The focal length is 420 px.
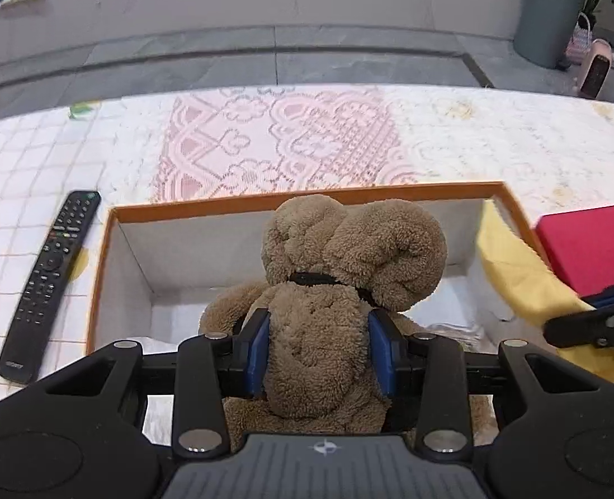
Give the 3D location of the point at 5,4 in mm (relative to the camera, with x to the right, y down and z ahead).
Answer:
(-1252, -959, 1147)

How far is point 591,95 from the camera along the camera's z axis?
4.116 feet

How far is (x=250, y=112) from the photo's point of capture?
0.499 metres

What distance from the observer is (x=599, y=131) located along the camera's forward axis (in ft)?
1.727

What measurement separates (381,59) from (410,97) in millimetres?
946

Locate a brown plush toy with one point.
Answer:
[340,288]

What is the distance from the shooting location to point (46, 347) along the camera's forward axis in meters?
0.304

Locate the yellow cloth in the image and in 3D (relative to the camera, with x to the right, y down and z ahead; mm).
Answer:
(519, 277), at (106, 15, 190)

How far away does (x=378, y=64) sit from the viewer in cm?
133.0

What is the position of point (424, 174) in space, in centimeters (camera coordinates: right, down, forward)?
(12.9, -8.1, 44.2)

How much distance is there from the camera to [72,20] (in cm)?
129.5

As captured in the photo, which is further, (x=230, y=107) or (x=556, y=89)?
(x=556, y=89)

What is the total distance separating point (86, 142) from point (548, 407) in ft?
1.757

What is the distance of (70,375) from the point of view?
7.7cm

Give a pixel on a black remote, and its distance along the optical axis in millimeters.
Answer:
(49, 288), 327 millimeters

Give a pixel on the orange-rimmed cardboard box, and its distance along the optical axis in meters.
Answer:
[202,242], 0.297 meters

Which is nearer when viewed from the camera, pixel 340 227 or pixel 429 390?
pixel 429 390

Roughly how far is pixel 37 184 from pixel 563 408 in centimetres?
51.9

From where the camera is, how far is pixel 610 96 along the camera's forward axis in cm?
134.0

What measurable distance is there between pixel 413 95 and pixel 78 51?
1.502m
